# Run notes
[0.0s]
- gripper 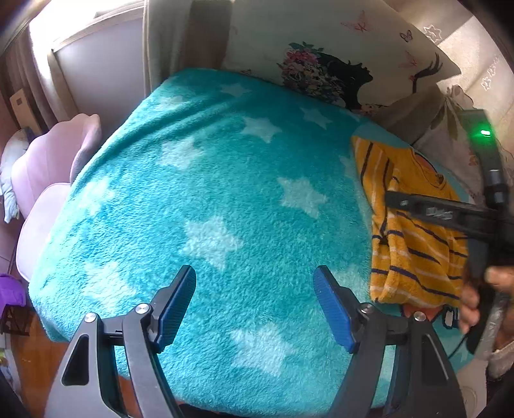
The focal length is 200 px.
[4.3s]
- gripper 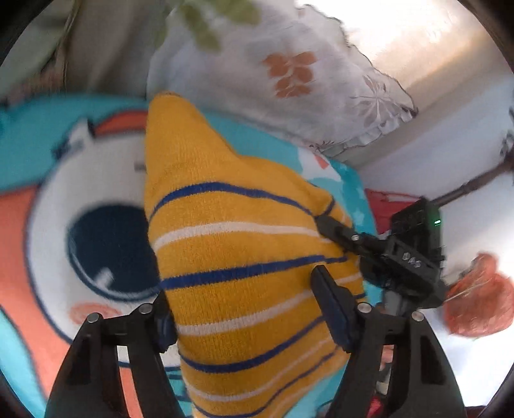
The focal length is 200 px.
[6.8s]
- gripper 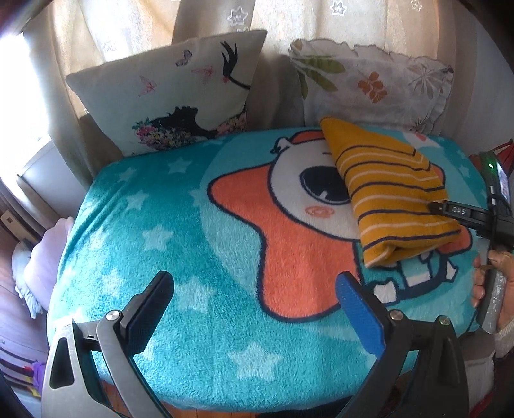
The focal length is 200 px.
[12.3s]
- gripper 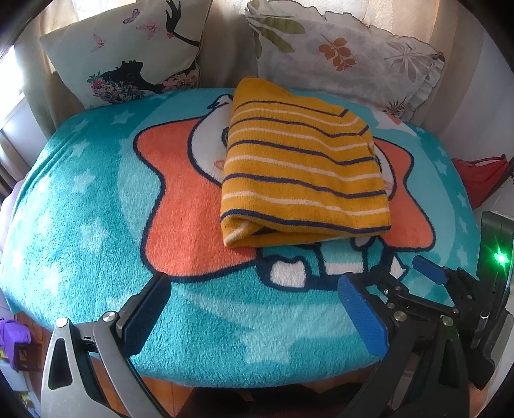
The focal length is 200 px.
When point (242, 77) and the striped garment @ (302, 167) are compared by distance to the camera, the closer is the striped garment @ (302, 167).
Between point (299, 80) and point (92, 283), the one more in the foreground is point (92, 283).
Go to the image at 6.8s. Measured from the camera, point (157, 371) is 170 millimetres away.
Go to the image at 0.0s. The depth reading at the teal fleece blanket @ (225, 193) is 203 millimetres.
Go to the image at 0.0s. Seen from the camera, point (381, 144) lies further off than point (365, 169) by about 45 millimetres.
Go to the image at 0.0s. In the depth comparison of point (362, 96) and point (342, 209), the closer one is point (342, 209).
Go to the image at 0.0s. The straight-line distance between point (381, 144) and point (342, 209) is 187 millimetres.
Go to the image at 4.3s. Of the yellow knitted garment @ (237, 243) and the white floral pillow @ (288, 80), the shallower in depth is the yellow knitted garment.
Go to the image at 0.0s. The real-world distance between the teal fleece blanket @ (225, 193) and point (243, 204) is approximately 22 millimetres.
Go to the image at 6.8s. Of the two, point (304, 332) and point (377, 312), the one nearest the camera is point (377, 312).
